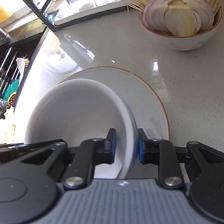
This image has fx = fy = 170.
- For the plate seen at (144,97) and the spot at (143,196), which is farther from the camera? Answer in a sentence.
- The farther one is the plate seen at (144,97).
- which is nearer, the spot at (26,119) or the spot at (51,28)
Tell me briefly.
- the spot at (26,119)
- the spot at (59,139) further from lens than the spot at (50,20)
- No.
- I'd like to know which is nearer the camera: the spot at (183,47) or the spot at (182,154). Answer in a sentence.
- The spot at (182,154) sits closer.
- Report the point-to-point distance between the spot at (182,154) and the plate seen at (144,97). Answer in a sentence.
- They're about 0.084 metres apart.
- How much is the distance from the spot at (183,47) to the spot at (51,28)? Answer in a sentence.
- I get 0.353 metres.
